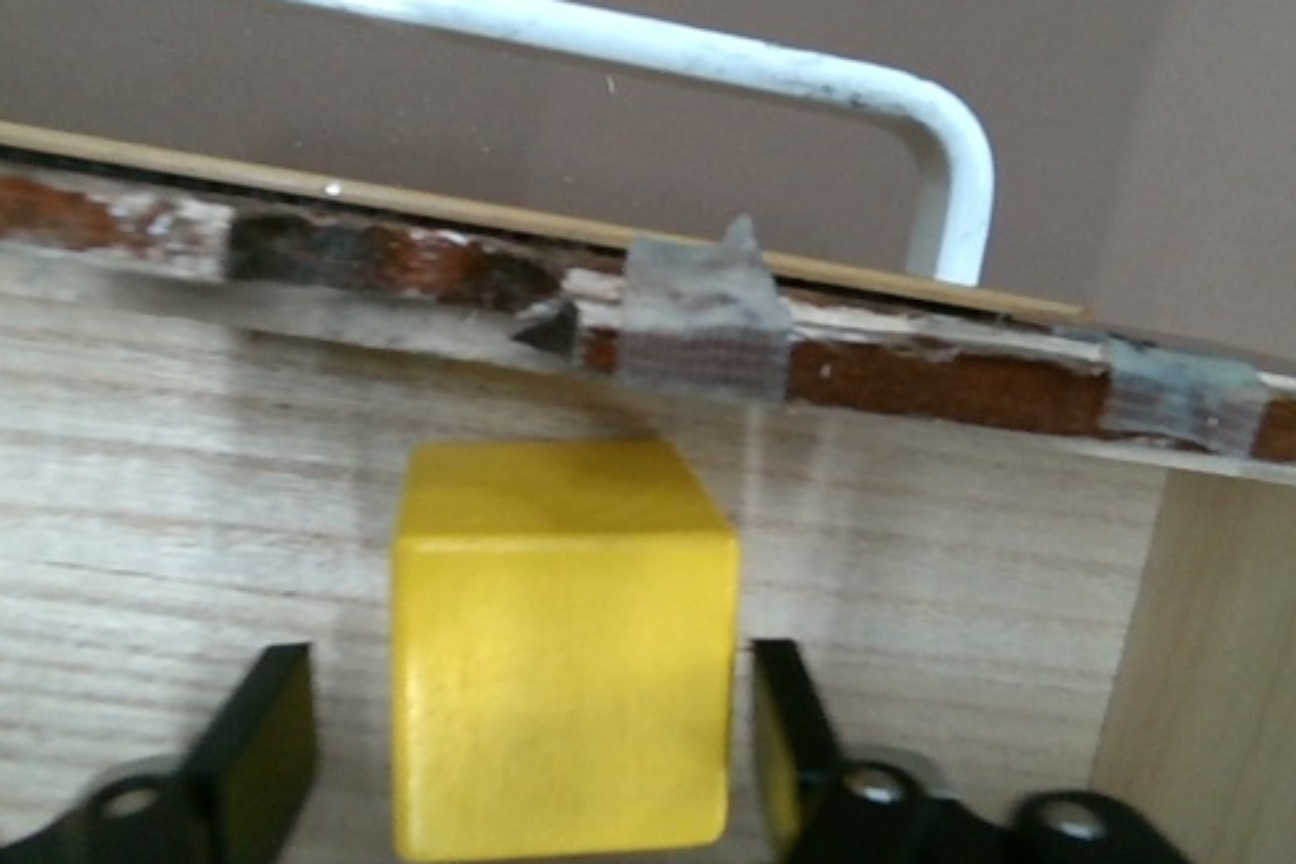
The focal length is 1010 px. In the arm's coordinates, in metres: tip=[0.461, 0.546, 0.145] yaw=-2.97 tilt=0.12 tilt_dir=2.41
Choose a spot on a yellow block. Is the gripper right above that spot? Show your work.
Yellow block: at (563, 646)
Spot straight below the gripper: (533, 680)
Offset right in the picture ≈ 0.005 m
Offset up in the picture ≈ 0.021 m
Picture right, in the arm's axes = (cos(yaw), sin(yaw)) = (cos(-2.97), sin(-2.97)) = (-0.985, -0.171)
Picture up, in the arm's axes = (-sin(yaw), cos(yaw)) = (0.171, -0.985)
Move = offset right × picture right + offset up × picture up = 0.005 × (-0.985, -0.171) + 0.021 × (0.171, -0.985) = (-0.001, -0.022) m
New position = tip + move = (0.461, 0.546) + (-0.001, -0.022) = (0.460, 0.524) m
Distance to move = √((-0.001)² + (-0.022)²) = 0.022 m
Lined up (within 0.02 m)? 0.022 ≥ 0.02, so no
